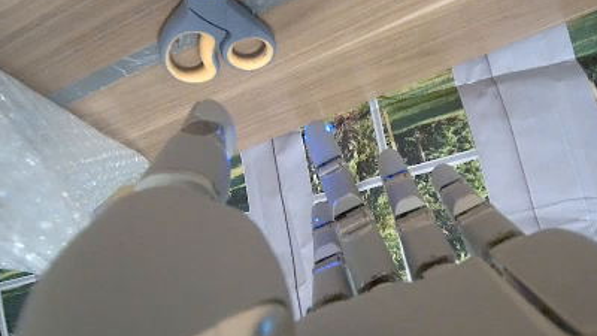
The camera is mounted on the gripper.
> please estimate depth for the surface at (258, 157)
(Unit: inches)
I'd estimate 20in.
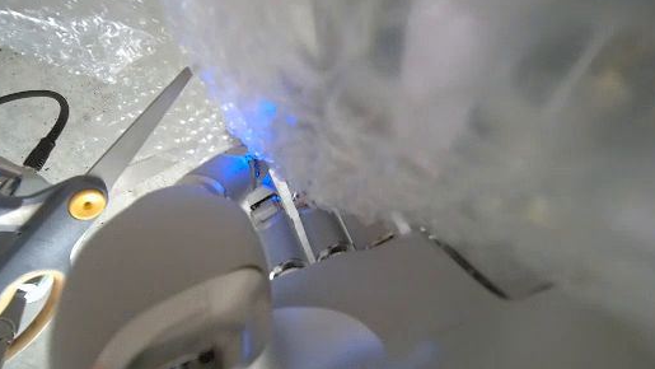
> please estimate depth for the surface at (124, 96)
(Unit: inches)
I'd estimate 24in.
